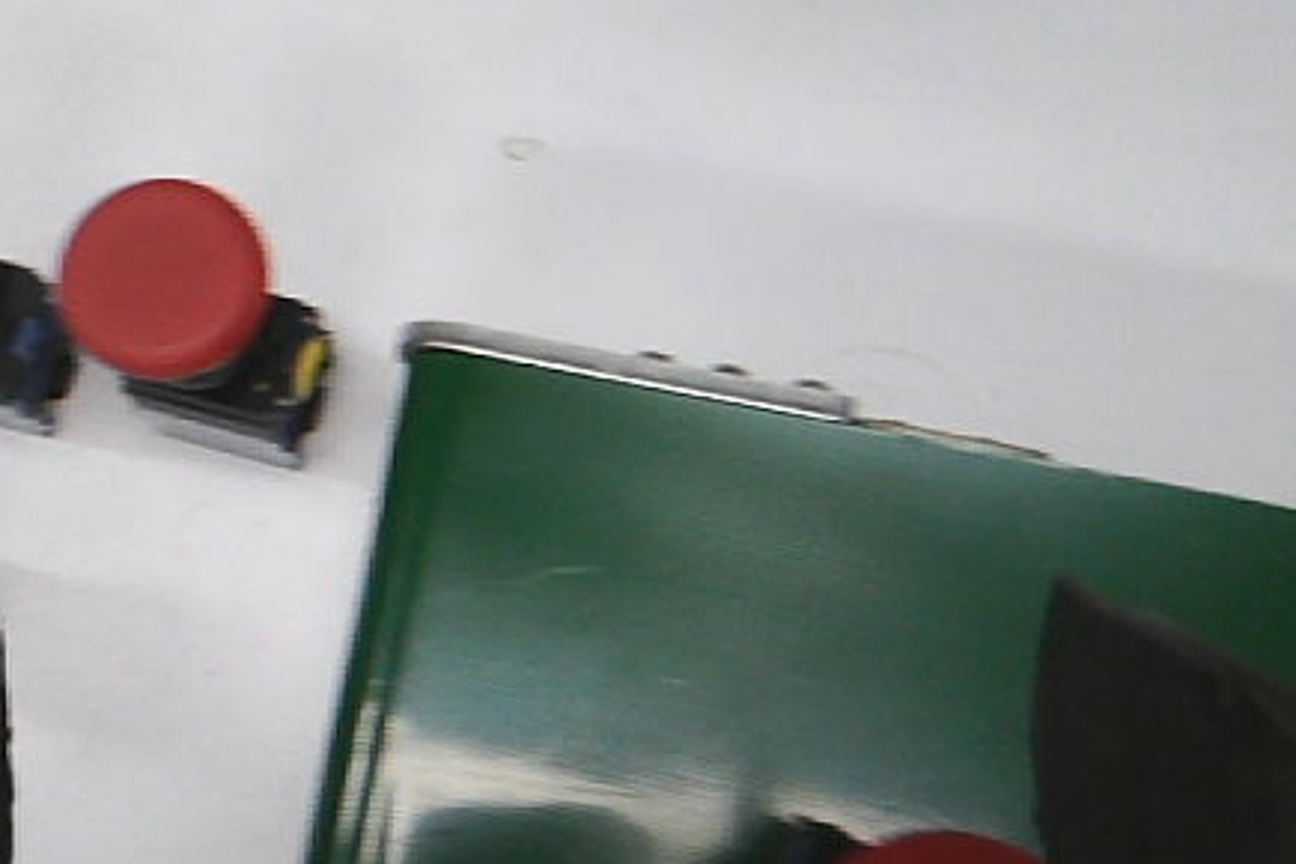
The width of the red button near (168, 269) is 4 centimeters.
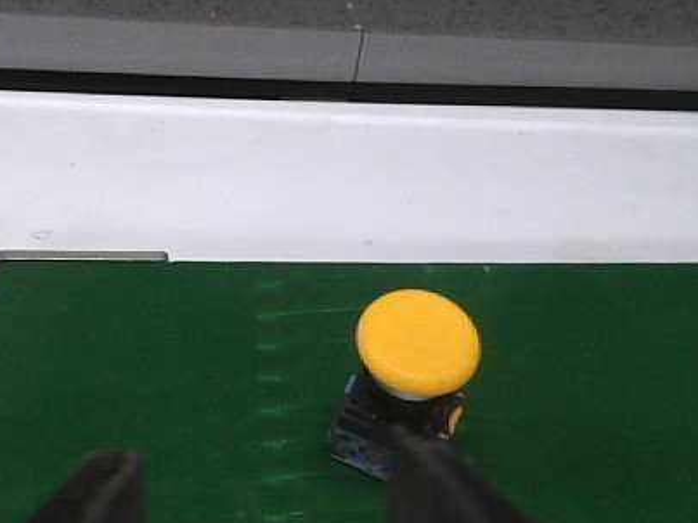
The width of the yellow button near (418, 342) is 4 centimeters.
